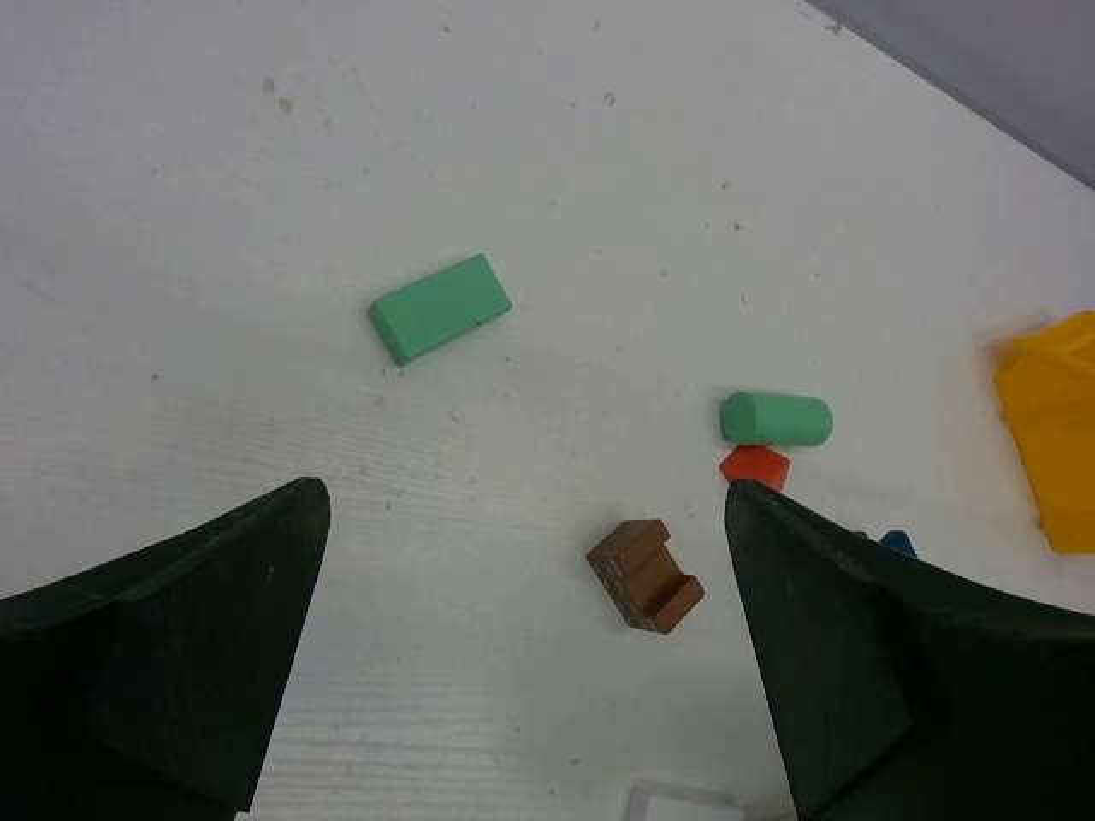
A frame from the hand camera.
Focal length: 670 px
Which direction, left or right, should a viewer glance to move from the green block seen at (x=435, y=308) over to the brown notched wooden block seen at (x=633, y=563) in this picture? right
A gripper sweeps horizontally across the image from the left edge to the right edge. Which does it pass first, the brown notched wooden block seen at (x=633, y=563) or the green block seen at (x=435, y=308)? the green block
